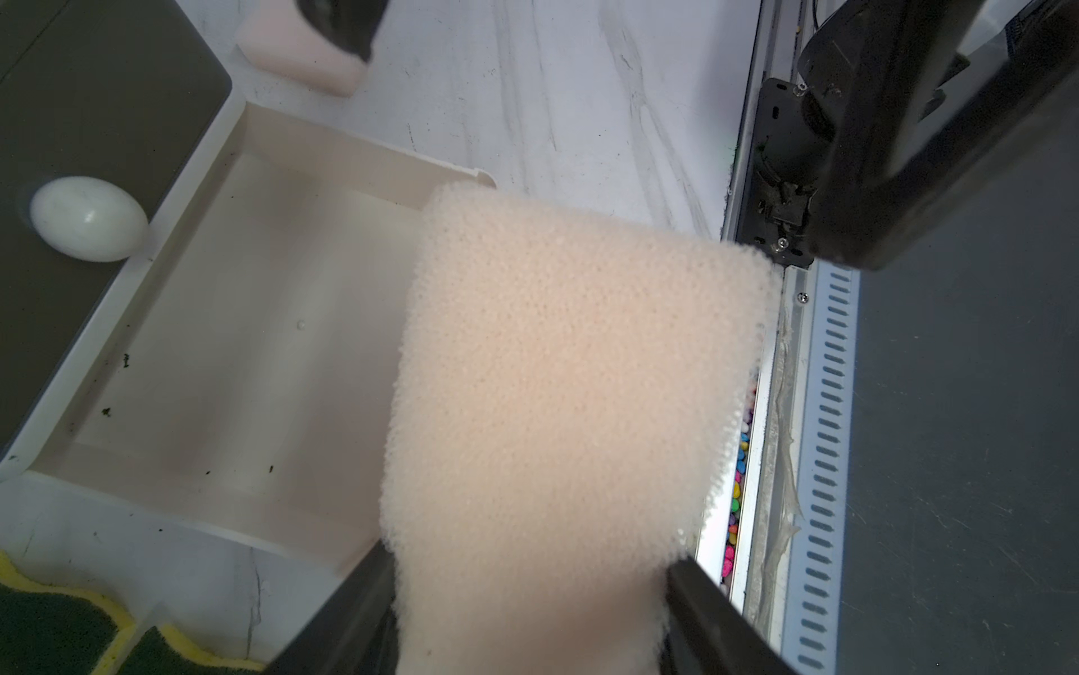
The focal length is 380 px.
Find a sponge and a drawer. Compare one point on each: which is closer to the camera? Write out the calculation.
Sponge: pixel (572, 380), depth ≈ 7.1 cm
Drawer: pixel (349, 144), depth ≈ 21.9 cm
Comparison: 7.1 < 21.9
Answer: sponge
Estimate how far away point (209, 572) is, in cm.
26.4
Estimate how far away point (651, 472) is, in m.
0.072
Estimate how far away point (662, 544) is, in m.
0.074
